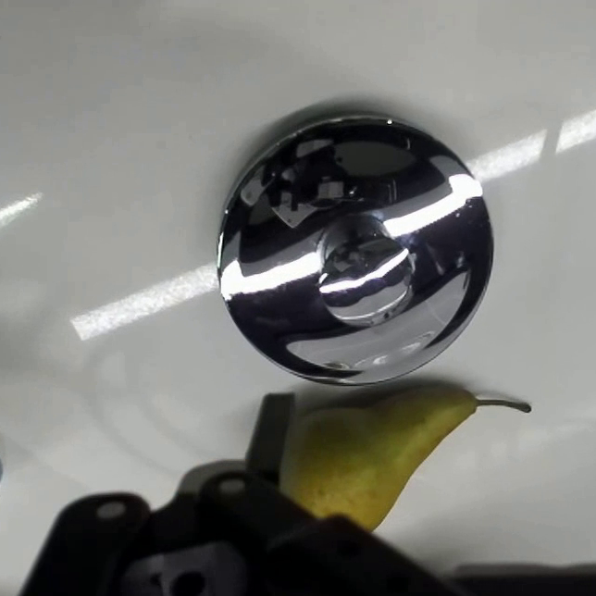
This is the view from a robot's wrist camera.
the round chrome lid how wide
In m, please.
0.125m
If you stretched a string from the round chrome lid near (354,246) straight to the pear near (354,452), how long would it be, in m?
0.094m
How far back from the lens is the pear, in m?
0.312m
